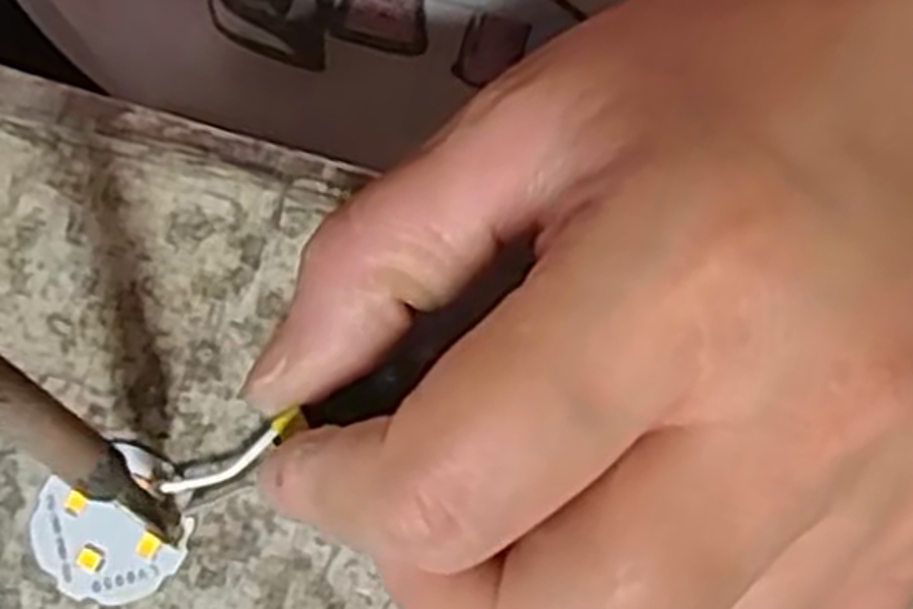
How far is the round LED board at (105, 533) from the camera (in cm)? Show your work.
Opposite edges: (29, 540), (165, 465)
Real size ≈ 2.4 cm
Size in pixels = √((165 − 29)² + (540 − 465)²) = 155 px
Focal length ≈ 1190 px
Distance from the camera = focal length × real size ÷ size in pixels = 1190 × 2.4 ÷ 155 = 18.4 cm
